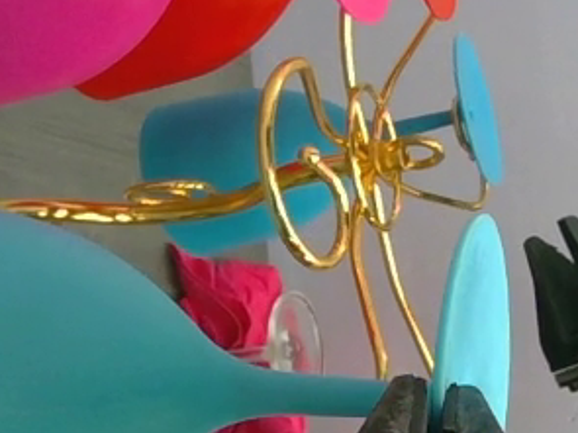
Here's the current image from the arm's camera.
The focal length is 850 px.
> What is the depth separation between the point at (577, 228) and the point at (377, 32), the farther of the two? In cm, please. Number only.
49.3
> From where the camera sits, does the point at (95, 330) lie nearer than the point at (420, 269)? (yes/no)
Yes
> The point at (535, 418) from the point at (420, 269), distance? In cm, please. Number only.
20.5
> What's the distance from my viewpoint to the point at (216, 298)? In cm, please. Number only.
79.0
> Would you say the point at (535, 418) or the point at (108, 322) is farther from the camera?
point at (535, 418)
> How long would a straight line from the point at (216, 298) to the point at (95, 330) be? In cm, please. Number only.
65.0
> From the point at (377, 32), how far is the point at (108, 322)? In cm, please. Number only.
87.3
